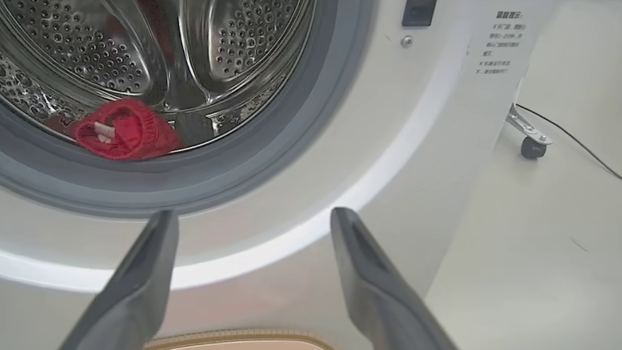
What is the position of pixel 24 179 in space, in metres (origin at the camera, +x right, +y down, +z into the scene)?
(-0.230, 0.003, 0.279)

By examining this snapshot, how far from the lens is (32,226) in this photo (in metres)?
0.29

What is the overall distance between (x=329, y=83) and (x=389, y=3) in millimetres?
66

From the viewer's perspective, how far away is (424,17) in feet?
0.92

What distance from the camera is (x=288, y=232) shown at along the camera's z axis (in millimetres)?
365

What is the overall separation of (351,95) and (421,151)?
0.08 metres

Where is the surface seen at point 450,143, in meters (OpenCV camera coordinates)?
(0.113, -0.026, 0.337)

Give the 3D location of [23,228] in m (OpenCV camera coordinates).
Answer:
(-0.243, 0.046, 0.293)

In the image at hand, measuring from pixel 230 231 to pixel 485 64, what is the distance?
24.8 centimetres

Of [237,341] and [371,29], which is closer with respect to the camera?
[371,29]

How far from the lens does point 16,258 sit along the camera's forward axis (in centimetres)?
30.9

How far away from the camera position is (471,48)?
0.29m

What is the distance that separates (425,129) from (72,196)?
296 mm

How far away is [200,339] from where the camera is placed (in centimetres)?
40.7

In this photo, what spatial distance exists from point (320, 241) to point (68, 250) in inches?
9.18

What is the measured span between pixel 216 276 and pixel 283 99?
7.56 inches

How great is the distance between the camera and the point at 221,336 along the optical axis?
41.0 cm

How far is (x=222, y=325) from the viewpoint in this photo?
1.350 feet

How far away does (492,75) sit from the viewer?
0.30m
